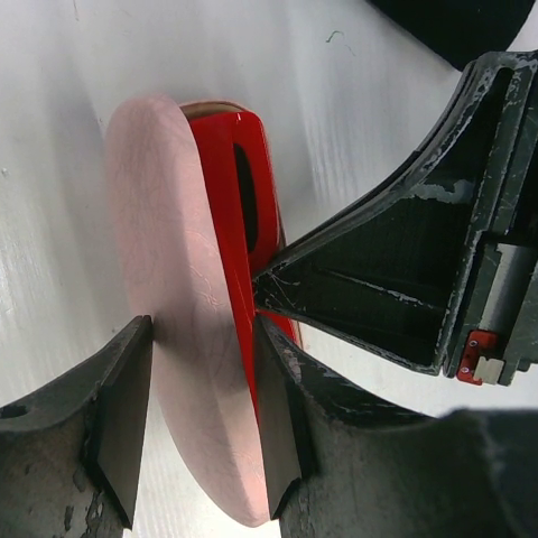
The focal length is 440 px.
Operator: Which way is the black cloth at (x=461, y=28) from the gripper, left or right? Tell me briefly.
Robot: Right, no doubt.
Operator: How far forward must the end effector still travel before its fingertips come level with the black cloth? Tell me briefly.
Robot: Still 6 inches.
